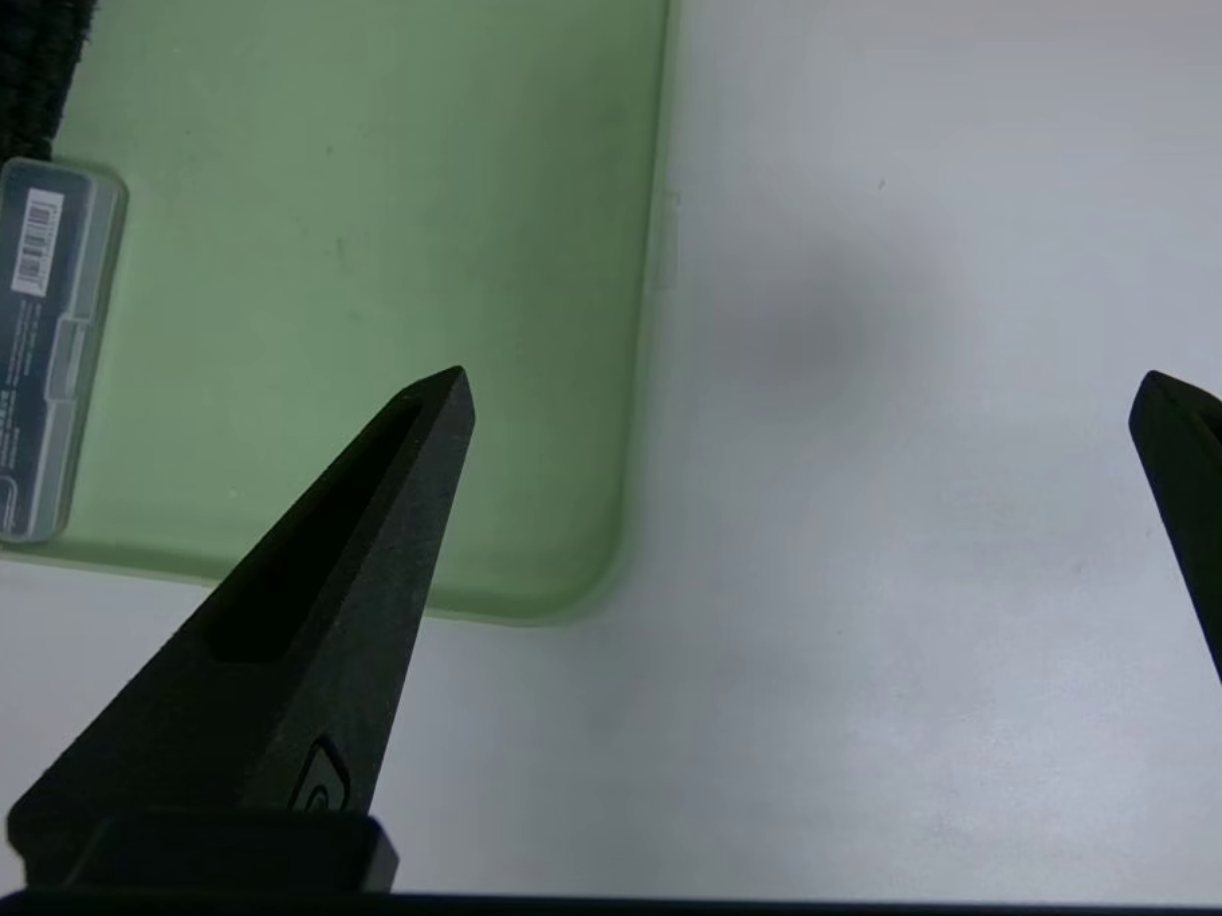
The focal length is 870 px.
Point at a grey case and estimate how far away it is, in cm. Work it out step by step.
Pixel: (27, 352)
Endpoints: (2, 542), (68, 164)
Span in pixels = √((68 − 2)² + (542 − 164)²) = 384 px
Real span ≈ 12.7 cm
Distance = focal length × real span / span in pixels = 870 × 12.7 / 384 = 28.8 cm
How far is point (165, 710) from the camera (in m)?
0.067
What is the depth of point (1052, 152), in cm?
26.2
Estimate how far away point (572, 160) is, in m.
0.279
